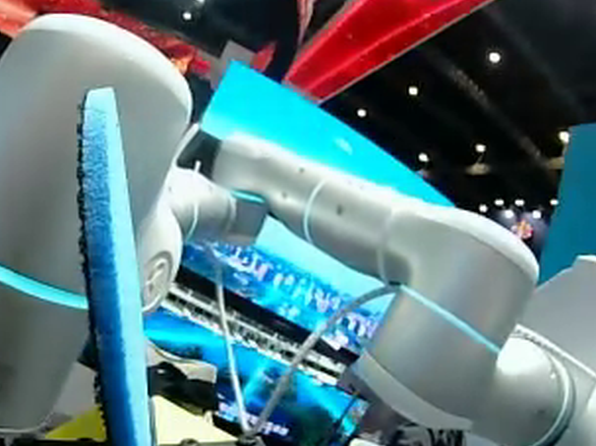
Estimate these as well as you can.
- Please tell me the depth of the surface at <183, 287> as seen from the camera. A rough figure will do. Tell me briefly.
- Roughly 2.3 meters from the viewpoint.
- Find the distance between the surface at <270, 8> and the surface at <278, 309>. A rough figure will do. Answer in a sentence.
- I'd say 5.1 meters.
- How far into the scene is the surface at <282, 323>, counting from the camera? A rough figure will do. Tell me briefly.
- About 2.5 meters from the camera.
- The surface at <183, 287> and the surface at <498, 305>: distance? A rough figure will do. Answer in a sentence.
- That's roughly 2.2 meters.
- How far away from the viewer does the surface at <270, 8> sit? A rough figure will do. Tell me briefly.
- 5.8 meters, roughly.
